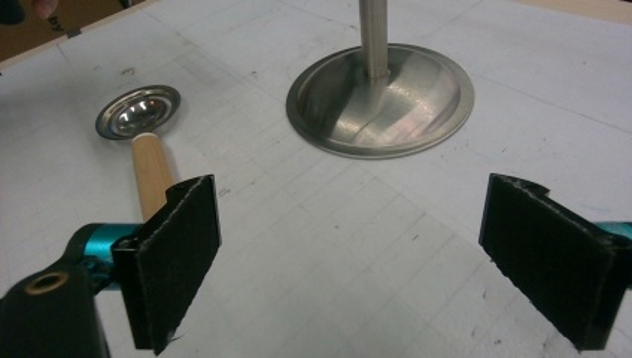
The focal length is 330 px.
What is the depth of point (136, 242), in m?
0.066
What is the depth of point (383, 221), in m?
0.188
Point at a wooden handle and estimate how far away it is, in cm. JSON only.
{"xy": [154, 179], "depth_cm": 21.4}
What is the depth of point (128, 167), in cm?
25.4
